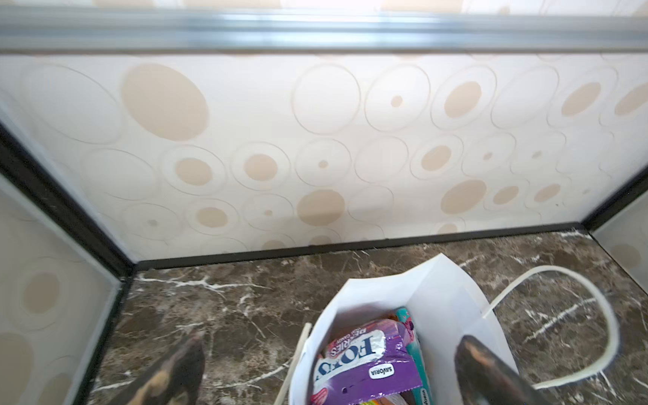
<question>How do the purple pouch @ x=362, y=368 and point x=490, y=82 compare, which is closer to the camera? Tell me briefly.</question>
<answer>Going with the purple pouch @ x=362, y=368.</answer>
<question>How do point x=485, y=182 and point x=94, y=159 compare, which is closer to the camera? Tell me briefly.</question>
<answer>Going with point x=94, y=159.</answer>
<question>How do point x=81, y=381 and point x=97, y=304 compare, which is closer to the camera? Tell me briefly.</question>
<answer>Going with point x=81, y=381.</answer>
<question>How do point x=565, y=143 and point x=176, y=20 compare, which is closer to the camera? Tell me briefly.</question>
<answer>Going with point x=176, y=20.</answer>
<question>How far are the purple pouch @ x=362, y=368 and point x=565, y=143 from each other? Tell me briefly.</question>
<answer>Best guess: 0.581 meters.</answer>
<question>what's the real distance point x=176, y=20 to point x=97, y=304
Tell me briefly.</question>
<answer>The distance is about 0.532 meters.</answer>
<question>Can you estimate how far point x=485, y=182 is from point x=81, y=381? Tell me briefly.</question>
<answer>My estimate is 0.856 meters.</answer>
